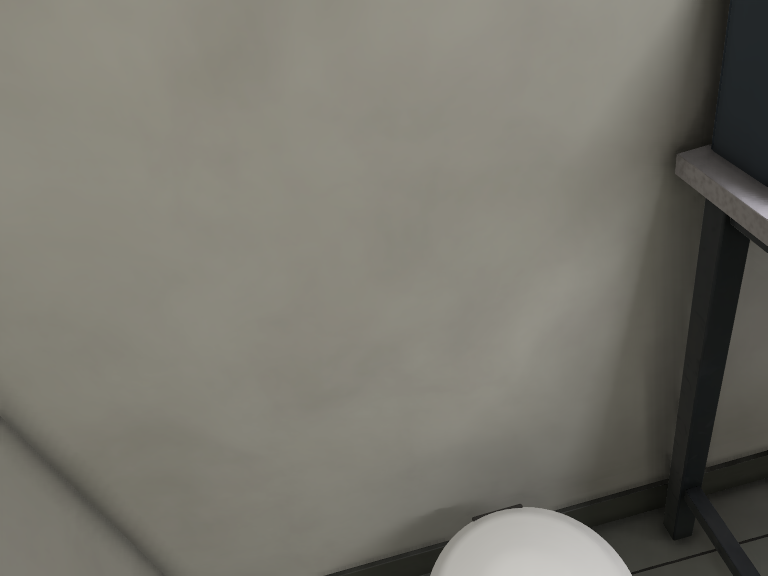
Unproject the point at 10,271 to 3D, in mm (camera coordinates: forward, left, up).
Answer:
(586, 380, 17)

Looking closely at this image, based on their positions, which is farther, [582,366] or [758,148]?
[582,366]

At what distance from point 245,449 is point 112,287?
1.020 feet

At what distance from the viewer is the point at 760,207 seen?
515 mm

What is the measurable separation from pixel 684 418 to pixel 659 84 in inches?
19.47

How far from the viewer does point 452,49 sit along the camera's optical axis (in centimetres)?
52.4

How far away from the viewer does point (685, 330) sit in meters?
0.804

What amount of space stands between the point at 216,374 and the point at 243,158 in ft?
0.954

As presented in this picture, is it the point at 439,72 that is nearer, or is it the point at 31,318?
the point at 439,72

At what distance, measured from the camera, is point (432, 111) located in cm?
55.6

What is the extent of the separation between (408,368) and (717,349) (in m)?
0.390

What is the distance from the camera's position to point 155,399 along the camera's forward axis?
723mm

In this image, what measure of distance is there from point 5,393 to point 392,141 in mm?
540

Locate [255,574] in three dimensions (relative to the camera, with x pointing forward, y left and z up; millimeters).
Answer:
(1006, 225, -501)

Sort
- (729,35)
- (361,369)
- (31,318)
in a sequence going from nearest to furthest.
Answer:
(729,35), (31,318), (361,369)

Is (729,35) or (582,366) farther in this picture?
(582,366)

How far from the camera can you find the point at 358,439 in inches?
32.76

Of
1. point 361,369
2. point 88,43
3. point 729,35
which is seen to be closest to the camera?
point 88,43

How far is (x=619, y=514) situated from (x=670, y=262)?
1.871ft

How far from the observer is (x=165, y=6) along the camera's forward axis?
18.41 inches

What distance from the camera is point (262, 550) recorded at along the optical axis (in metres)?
0.965

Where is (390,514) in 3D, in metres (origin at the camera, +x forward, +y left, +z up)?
(0.961, -0.011, -0.378)

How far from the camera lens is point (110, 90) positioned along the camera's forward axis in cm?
49.9
